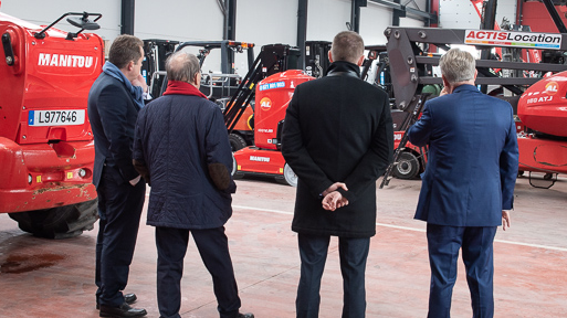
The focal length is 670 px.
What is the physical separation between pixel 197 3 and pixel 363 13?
10880mm

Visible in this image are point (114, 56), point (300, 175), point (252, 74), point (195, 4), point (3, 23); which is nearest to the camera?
point (300, 175)

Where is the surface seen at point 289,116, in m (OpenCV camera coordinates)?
(0.03, -0.22, 3.44)

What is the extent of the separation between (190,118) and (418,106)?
23.3ft

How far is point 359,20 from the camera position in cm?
2712

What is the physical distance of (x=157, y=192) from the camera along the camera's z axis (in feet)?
12.1

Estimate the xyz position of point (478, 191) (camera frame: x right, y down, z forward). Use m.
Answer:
(1.04, 0.17, 3.54)

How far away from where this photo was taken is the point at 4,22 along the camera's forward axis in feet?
16.8

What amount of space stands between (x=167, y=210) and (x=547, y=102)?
641 centimetres

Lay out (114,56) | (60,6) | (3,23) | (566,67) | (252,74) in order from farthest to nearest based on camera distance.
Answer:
1. (60,6)
2. (252,74)
3. (566,67)
4. (3,23)
5. (114,56)

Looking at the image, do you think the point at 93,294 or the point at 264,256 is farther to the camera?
the point at 264,256

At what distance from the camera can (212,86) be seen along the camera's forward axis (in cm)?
1449

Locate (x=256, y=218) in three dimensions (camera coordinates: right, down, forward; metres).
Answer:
(-0.29, 0.65, 7.39)

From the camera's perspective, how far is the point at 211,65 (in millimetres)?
18499

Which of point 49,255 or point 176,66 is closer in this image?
point 176,66

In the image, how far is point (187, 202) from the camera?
3.66 meters

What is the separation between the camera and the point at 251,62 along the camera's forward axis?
13253 millimetres

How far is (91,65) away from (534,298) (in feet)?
12.4

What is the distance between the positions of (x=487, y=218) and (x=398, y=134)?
706 cm

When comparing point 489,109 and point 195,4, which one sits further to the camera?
point 195,4

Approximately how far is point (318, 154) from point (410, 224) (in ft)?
13.5

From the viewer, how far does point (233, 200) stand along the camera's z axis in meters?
8.54

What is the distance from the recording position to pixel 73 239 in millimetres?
6260
